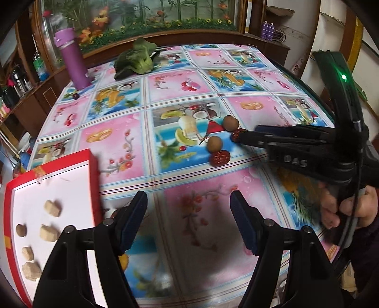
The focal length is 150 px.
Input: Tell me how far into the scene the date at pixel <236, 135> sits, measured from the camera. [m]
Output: Around 0.196 m.
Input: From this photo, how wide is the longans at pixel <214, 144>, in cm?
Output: Around 2.2 cm.
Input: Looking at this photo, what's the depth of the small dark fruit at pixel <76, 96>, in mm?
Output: Around 290 mm.
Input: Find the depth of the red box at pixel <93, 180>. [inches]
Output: Around 6.1 in.
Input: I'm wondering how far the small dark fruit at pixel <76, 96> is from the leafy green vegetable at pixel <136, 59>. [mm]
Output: Around 197 mm.
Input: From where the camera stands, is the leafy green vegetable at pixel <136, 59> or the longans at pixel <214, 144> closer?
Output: The longans.
